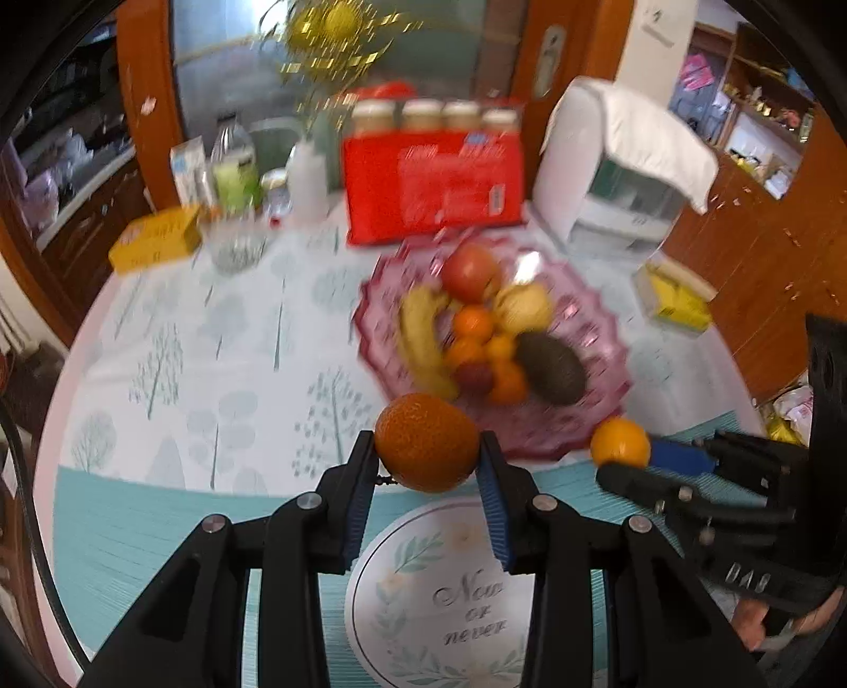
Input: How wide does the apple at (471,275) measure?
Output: approx. 6.2 cm
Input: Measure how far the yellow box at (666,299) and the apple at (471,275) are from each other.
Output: approx. 33.3 cm
